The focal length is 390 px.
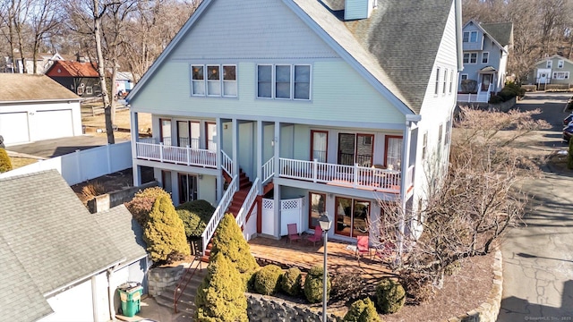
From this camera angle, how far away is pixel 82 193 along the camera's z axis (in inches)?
787

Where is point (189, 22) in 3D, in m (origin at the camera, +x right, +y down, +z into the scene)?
(-4.46, -6.35, 18.09)

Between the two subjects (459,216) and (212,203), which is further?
(212,203)

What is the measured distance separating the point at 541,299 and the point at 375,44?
11.8 meters

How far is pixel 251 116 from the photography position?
1775cm

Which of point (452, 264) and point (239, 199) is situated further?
point (239, 199)

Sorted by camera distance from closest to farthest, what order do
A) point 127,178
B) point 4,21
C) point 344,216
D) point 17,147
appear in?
point 344,216 < point 127,178 < point 17,147 < point 4,21

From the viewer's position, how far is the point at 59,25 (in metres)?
37.0

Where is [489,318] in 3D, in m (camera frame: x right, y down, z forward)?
(6.29, 4.90, 12.22)

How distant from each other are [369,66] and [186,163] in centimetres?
986

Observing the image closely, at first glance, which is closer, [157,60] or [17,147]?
[157,60]

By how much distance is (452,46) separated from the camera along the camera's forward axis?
66.9 ft

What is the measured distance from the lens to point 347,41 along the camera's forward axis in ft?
54.2

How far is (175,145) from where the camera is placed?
21.6 meters

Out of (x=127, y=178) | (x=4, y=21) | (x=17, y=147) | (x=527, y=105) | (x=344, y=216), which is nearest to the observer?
(x=344, y=216)

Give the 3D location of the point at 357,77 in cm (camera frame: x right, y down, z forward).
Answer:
(277, -325, 1532)

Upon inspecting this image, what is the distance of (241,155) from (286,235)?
4.82 meters

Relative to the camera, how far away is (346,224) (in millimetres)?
17516

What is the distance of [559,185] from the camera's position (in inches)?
941

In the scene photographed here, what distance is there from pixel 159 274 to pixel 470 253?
10904 mm

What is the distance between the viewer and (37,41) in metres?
44.5

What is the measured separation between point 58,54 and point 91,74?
72.7 feet

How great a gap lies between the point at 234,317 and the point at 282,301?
1622 millimetres
